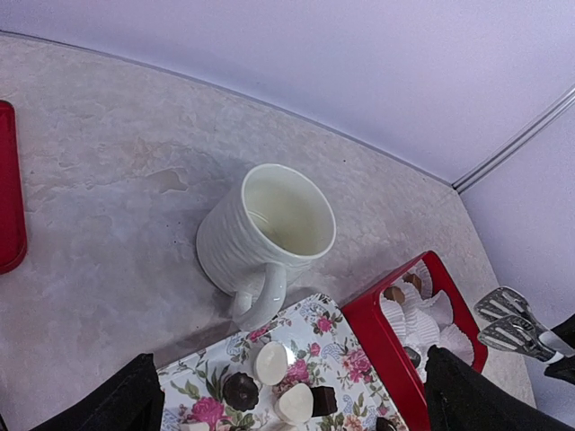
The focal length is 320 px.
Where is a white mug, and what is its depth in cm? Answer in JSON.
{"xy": [248, 264], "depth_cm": 23.2}
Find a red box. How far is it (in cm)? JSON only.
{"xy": [378, 340], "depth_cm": 28.5}
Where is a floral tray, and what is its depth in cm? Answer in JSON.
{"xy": [326, 356], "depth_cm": 28.6}
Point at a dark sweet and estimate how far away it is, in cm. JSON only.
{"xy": [240, 390], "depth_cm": 20.6}
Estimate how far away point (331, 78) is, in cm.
49.4
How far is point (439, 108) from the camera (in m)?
0.591
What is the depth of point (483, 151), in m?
0.752
